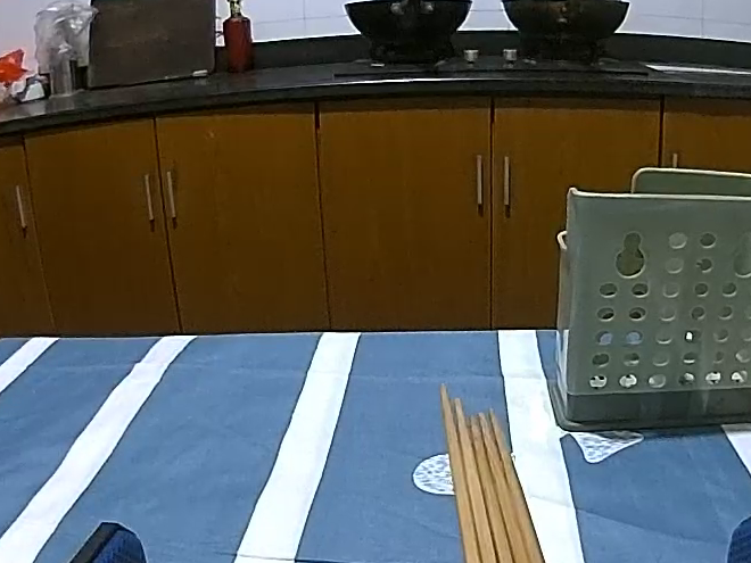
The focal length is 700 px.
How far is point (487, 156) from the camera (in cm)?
150.9
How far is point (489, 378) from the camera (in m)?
0.47
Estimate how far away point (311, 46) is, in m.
1.94
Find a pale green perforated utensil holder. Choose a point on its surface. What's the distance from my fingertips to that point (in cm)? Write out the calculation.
Where the fingertips would meet: at (436, 506), depth ≈ 13.1 cm
Pale green perforated utensil holder: at (677, 303), depth ≈ 37.8 cm
Ahead = object depth - fingertip depth = 37.8 - 13.1 = 24.7 cm
Right of the fingertips ≈ 13.5 cm
Down from the fingertips ≈ -4.6 cm
Total distance = √(ahead² + right² + down²) = √(24.7² + 13.5² + (-4.6)²) = 28.5 cm
